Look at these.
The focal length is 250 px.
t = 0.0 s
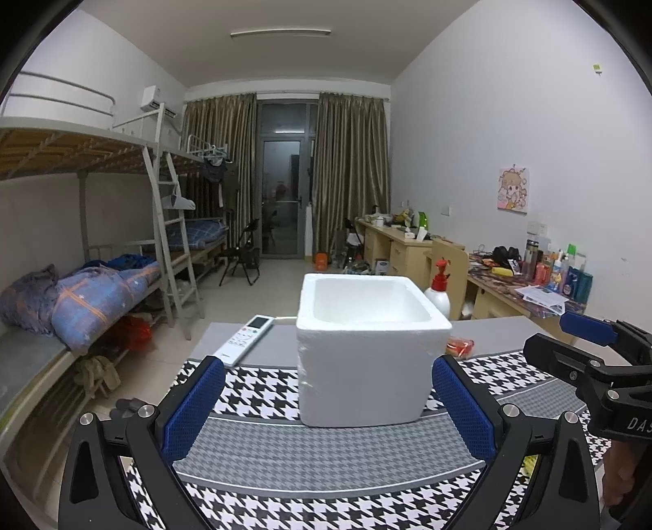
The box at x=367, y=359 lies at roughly 0.259 m from the camera.
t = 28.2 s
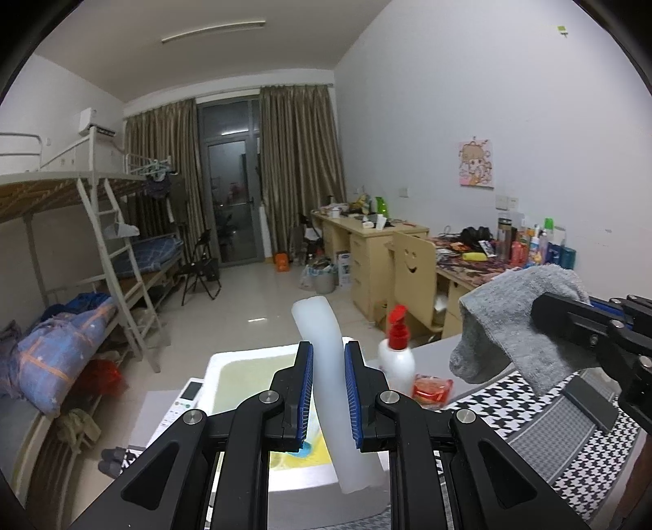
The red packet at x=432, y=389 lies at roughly 0.367 m from the camera.
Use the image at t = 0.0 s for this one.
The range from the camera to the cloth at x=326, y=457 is 0.255 m.
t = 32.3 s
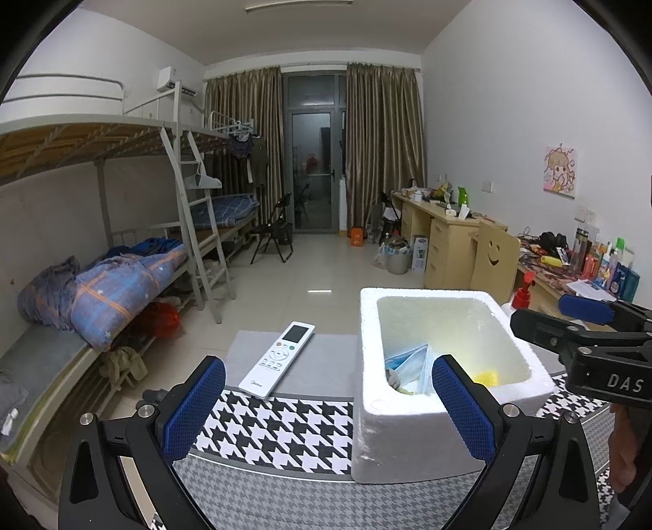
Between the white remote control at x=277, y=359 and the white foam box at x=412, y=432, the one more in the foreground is the white foam box.
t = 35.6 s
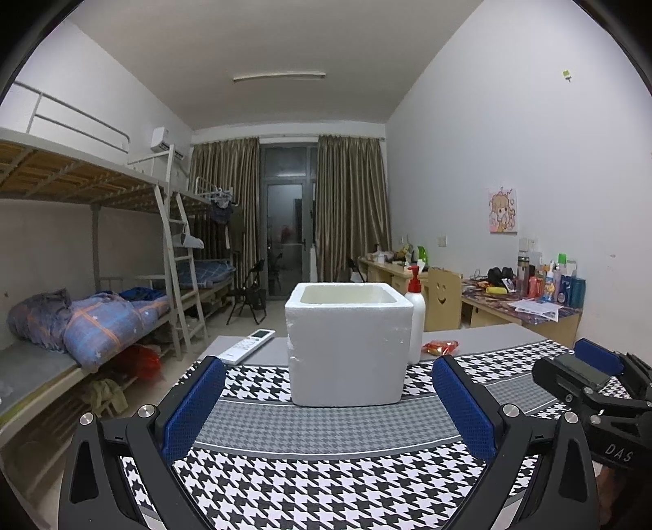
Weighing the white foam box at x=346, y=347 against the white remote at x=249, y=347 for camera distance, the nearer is the white foam box.
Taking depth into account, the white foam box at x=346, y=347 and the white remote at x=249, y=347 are 0.277 m apart.
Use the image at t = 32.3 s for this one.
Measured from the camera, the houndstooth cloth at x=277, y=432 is 0.284 m away.
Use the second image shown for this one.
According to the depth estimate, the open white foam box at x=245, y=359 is 0.269 m from the camera.
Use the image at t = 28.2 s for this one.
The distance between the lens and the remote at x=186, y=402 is 0.362 m.
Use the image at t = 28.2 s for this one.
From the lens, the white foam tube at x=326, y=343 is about 0.127 m away.
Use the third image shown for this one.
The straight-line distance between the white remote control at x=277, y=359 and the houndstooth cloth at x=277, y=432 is 0.127 m.
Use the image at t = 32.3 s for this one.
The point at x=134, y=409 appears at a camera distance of 0.934 m.
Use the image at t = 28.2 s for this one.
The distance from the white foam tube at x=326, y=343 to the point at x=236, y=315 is 2.345 m.
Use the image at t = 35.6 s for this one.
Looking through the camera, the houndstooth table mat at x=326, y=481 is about 0.206 m away.
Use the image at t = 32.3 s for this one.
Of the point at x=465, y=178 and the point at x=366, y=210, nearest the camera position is the point at x=465, y=178.
